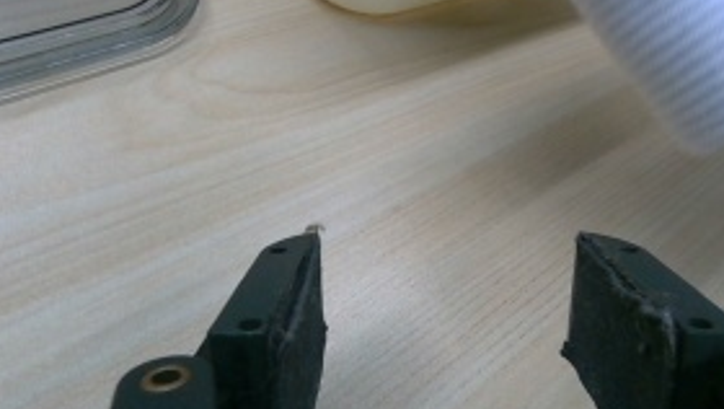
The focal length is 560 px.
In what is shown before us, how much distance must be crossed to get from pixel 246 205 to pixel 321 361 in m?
0.049

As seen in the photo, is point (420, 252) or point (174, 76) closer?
point (420, 252)

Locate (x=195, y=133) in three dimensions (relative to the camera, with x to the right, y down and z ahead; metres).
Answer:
(-0.046, -0.020, 0.162)

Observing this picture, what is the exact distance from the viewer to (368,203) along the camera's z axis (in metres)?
0.159

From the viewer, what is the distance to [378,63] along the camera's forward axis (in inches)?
7.74

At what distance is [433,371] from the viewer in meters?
0.132

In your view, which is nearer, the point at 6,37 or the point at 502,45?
the point at 6,37

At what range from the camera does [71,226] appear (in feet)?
0.451

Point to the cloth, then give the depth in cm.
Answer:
[709, 42], 11.5 cm

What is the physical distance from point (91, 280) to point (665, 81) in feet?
0.449

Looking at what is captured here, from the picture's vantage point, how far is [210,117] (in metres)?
0.167

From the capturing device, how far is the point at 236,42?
188mm

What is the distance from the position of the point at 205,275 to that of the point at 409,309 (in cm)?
5.1

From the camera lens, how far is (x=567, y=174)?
183 millimetres

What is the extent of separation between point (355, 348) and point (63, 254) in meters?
0.070

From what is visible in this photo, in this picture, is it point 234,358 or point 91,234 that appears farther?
point 91,234

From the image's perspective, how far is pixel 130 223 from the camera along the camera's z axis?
0.141 metres

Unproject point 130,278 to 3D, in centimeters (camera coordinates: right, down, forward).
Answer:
(-5.3, 1.7, 13.2)
